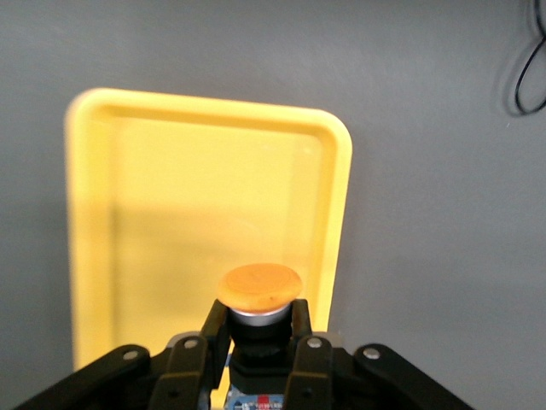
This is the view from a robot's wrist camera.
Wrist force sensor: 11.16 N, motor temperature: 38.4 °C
Q: the depth at the yellow tray at 338,196 in cm? Leave out the unit.
A: 32.7
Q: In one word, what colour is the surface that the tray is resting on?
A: Grey
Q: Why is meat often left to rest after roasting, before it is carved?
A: Resting helps the meat keep more of its juices when it is cut.
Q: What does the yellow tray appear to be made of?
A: It appears to be made of plastic.
Q: Where along the depth axis is the button at 260,286, counting from the camera in cm? Leave out the unit.
A: 14.8
Q: Tell me how far into the scene the point at 388,167 sits, measured from the camera. Give it in cm. Leave out the unit.
A: 34.8
Q: Say the depth of the point at 43,108. Give it in cm. Leave out the unit.
A: 33.1
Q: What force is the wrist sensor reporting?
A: 11.16 N
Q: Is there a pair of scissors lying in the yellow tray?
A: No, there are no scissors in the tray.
